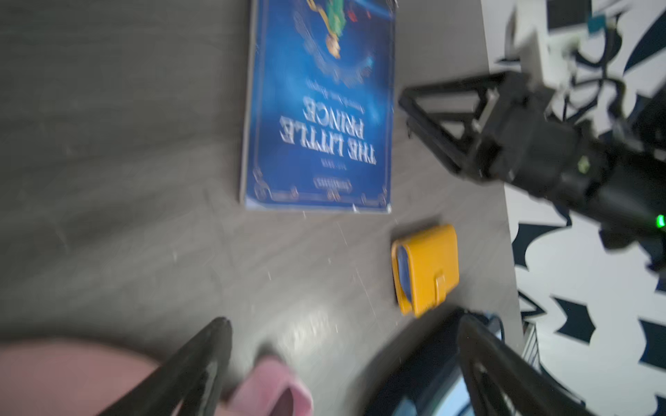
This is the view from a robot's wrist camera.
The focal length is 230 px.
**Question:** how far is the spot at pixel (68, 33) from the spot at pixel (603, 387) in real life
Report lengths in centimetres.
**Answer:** 93.6 cm

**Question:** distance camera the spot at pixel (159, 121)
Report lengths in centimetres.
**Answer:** 13.1 cm

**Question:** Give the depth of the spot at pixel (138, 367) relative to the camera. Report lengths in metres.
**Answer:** 0.120 m

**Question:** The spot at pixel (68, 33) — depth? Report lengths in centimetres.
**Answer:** 11.1 cm

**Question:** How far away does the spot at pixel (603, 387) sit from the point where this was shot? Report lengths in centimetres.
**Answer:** 51.1 cm

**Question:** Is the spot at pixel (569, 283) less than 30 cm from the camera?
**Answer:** No

